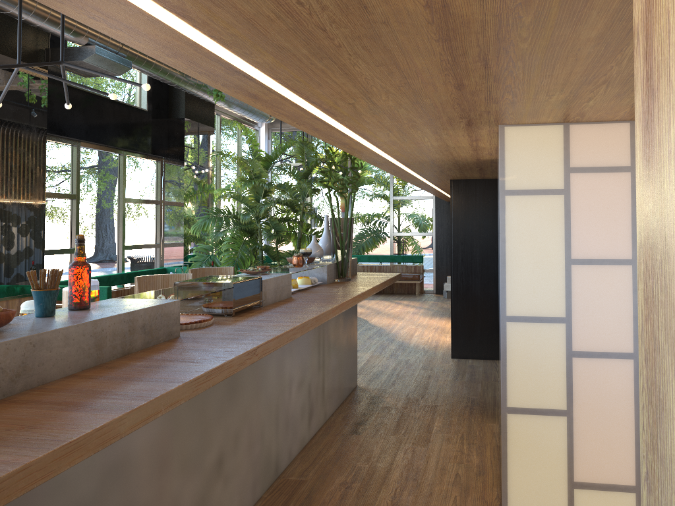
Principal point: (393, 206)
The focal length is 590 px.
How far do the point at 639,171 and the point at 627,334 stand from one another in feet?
7.77

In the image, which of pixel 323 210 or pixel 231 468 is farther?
pixel 323 210

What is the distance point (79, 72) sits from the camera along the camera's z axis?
6964 mm

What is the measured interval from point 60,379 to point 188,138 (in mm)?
8419

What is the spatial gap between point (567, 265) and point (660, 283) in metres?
2.35

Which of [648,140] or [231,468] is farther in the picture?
[231,468]

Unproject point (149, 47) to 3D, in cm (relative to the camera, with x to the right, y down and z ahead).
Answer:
(-71, -46, 170)

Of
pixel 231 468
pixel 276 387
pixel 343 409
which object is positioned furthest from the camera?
pixel 343 409

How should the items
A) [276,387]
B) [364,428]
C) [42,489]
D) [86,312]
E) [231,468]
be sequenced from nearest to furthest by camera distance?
[42,489] < [86,312] < [231,468] < [276,387] < [364,428]

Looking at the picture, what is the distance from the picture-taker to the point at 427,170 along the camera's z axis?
561 cm

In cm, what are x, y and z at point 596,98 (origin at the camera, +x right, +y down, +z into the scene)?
(84, -45, 242)

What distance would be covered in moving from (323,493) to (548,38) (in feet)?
9.12

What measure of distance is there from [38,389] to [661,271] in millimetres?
1669

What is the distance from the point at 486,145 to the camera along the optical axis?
382 cm

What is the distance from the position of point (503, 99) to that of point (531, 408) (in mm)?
1586

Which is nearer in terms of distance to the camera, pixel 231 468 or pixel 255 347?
pixel 255 347

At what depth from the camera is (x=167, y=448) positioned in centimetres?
232

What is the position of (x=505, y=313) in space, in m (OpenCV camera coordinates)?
(0.58, 0.55, 3.01)

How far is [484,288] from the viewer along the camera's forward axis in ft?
21.5

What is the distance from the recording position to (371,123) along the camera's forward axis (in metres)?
2.99

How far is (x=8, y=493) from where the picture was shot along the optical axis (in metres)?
1.08

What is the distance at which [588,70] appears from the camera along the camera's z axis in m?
1.97

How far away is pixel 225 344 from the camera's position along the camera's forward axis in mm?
2243
